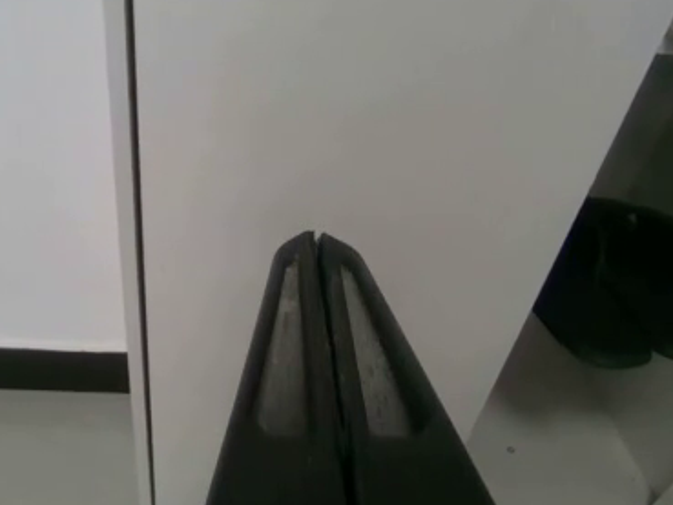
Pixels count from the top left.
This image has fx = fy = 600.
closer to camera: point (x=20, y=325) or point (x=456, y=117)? point (x=456, y=117)
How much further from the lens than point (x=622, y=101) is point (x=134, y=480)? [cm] 34.0 centimeters
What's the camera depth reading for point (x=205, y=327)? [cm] 33.5 centimeters
